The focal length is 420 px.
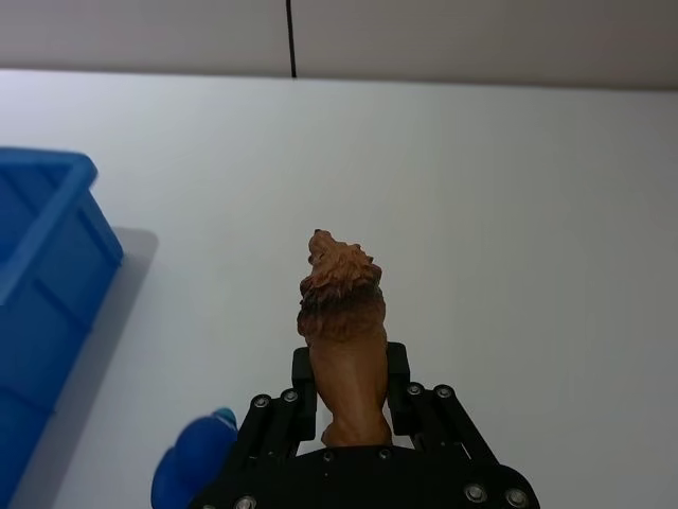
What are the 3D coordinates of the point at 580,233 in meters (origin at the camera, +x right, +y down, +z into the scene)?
(0.171, -0.015, 0.291)

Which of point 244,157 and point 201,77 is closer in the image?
point 244,157

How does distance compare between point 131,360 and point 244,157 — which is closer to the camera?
point 131,360

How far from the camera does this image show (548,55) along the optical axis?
1.296ft

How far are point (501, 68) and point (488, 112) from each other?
61mm

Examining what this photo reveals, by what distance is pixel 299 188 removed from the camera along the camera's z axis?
318 mm

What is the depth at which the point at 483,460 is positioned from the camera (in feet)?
0.393

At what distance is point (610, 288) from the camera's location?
262mm

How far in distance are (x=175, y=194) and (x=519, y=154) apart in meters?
0.278

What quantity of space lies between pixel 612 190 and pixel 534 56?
0.529 feet

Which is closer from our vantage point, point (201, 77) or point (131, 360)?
point (131, 360)

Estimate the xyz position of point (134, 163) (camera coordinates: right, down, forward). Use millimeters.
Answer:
(-164, -74, 334)

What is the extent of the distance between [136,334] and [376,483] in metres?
0.183

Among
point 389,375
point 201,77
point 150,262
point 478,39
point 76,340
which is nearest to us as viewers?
point 389,375

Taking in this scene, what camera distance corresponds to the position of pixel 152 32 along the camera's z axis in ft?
1.315

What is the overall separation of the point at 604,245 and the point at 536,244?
4.7cm

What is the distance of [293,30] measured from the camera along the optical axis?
39.3 centimetres

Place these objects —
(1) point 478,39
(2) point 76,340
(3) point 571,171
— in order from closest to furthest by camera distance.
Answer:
1. (2) point 76,340
2. (3) point 571,171
3. (1) point 478,39

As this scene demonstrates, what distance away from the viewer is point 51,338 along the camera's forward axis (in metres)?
0.206

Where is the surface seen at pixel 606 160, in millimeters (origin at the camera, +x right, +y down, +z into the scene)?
(223, -78, 342)

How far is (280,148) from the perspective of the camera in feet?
1.140

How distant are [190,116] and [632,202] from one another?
371mm

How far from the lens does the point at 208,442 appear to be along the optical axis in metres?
0.156
